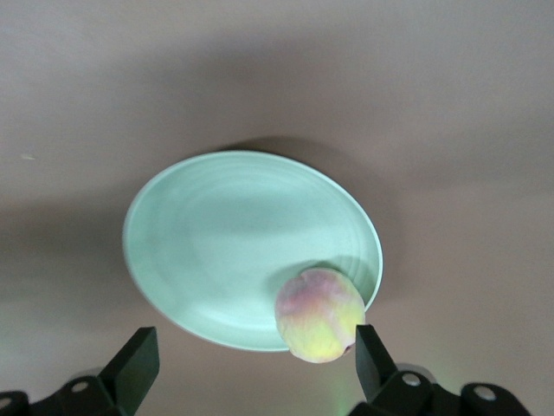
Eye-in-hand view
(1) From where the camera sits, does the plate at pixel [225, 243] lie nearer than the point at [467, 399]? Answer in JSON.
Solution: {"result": false}
